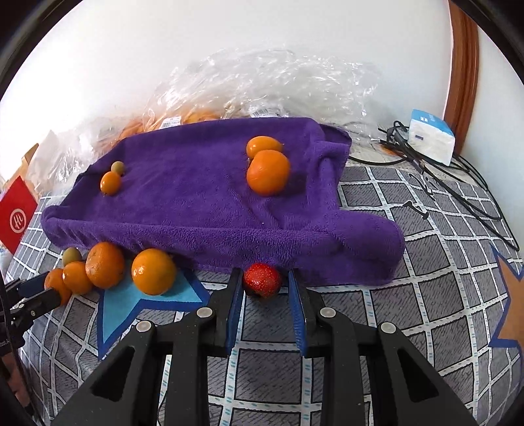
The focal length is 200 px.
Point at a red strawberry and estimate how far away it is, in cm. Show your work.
Pixel: (263, 280)
Opposite edges: (244, 271), (280, 288)
Size in the image = √((280 - 244)² + (288 - 271)²) = 40 px
Actual size ≈ 2.2 cm
Distance from the camera = focal length · actual size / size in the image = 200 · 2.2 / 40 = 11.0 cm
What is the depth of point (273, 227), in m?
0.156
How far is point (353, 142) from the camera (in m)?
0.266
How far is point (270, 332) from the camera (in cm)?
11.1
